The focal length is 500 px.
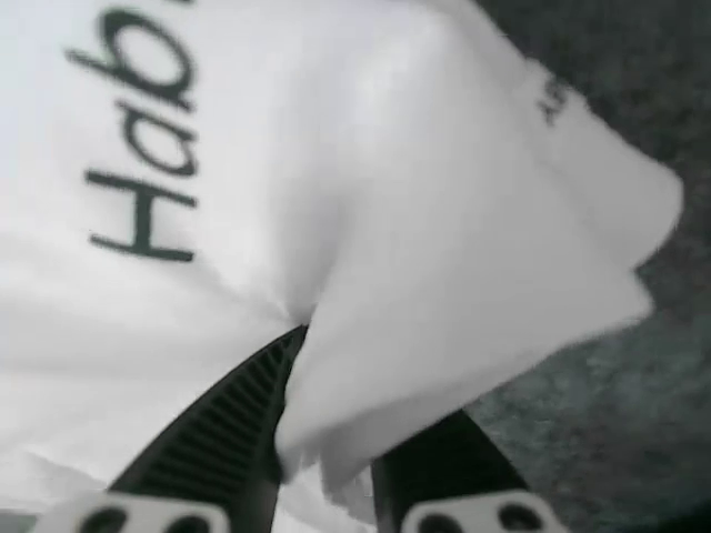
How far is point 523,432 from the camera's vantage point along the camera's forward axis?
14.5 centimetres

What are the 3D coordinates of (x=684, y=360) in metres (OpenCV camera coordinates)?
(0.077, 0.023, 0.122)

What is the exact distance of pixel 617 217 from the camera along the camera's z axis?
0.322ft

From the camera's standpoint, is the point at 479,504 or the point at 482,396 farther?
the point at 482,396

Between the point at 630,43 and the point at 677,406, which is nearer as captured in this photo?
the point at 630,43

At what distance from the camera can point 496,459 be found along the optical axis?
0.289 ft

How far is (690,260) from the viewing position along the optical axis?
0.340 ft

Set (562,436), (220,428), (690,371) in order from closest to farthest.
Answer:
(220,428), (690,371), (562,436)

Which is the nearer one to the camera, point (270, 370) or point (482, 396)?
point (270, 370)

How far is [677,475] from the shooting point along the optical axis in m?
0.15

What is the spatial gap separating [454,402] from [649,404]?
62mm

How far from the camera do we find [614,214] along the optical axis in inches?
3.85

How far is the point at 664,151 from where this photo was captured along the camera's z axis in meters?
0.09

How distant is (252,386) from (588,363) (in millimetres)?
82

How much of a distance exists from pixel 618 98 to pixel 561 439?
0.10 metres

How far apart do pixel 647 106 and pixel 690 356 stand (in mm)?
68

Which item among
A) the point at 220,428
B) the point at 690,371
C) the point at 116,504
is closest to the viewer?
the point at 116,504

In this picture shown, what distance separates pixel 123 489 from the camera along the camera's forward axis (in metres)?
0.08

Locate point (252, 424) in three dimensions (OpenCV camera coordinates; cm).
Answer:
(-2.2, 3.1, 9.7)

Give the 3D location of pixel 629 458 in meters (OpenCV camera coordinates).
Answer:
(0.078, 0.057, 0.149)

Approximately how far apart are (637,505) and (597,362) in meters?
0.08

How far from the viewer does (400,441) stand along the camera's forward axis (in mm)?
97
